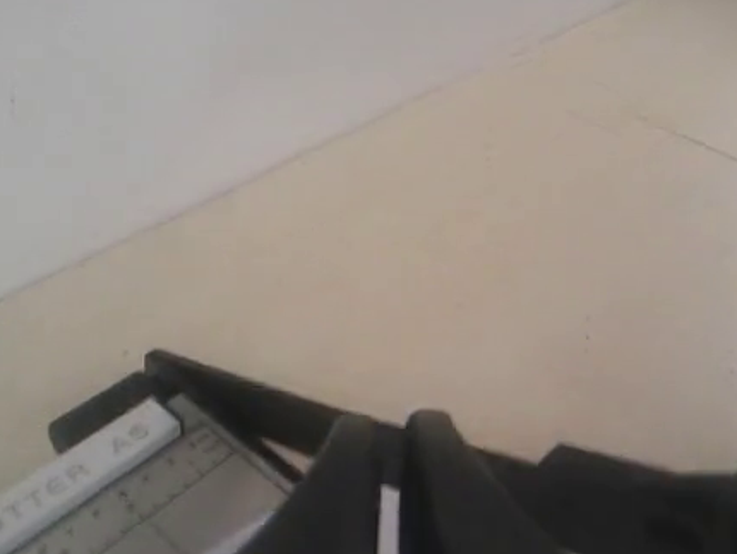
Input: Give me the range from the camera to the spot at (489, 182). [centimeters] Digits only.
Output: 53.2
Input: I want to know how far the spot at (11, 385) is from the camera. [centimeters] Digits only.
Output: 40.0
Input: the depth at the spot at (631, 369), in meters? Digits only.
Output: 0.408
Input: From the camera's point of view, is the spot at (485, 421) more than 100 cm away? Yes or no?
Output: no
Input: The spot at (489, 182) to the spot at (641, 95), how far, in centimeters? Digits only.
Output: 17.1
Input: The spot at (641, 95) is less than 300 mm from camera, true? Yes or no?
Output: no
